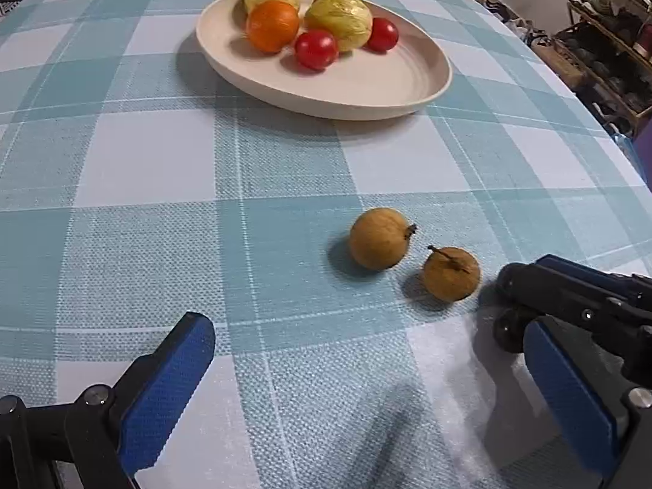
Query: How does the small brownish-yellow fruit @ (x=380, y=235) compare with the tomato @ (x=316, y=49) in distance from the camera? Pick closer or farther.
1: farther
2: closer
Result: 2
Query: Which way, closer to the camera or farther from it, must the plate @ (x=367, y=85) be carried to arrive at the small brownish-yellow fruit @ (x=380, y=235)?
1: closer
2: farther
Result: 1
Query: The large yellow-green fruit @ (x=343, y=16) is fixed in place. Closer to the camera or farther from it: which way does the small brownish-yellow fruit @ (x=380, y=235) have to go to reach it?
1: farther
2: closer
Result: 1
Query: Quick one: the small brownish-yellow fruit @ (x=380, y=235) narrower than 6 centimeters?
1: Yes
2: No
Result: 1
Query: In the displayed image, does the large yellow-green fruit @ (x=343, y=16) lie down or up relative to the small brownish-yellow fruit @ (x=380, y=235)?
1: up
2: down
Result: 1
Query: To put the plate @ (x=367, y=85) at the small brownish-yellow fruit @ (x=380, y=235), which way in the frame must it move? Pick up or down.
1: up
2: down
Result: 2
